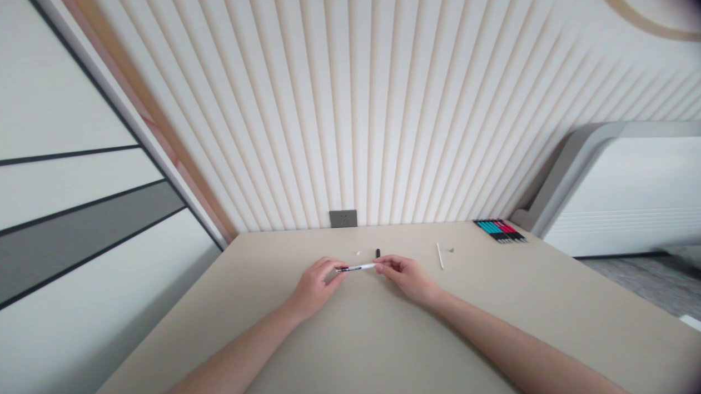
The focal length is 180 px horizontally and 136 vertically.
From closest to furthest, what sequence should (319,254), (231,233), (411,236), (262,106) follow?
(262,106)
(319,254)
(411,236)
(231,233)

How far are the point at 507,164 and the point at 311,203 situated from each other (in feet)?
1.96

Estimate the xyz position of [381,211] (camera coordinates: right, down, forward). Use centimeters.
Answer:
(26.2, 16.7, 147.9)

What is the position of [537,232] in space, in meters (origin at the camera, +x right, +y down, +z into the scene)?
(0.603, 0.150, 0.540)

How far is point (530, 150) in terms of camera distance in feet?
1.51

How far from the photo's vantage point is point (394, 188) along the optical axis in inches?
52.02

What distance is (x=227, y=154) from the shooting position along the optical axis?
43.7 cm

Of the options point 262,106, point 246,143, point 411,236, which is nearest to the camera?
point 262,106

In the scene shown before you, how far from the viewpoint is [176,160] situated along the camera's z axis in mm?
448

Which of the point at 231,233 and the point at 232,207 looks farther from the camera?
the point at 231,233

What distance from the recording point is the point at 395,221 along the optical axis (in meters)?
1.55

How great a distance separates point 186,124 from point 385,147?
965mm

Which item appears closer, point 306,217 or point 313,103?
point 313,103

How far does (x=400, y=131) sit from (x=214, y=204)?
1044 mm

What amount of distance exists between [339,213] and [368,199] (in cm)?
85.4

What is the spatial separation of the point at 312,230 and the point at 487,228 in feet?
1.92

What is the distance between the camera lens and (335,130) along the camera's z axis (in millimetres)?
1030

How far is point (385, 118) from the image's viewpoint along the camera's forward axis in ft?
3.31

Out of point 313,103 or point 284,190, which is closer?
point 313,103

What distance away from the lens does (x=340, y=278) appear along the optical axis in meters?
0.35

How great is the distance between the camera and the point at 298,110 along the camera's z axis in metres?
0.38

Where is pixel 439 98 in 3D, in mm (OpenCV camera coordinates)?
(488, -718, 928)

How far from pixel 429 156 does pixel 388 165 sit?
0.960ft
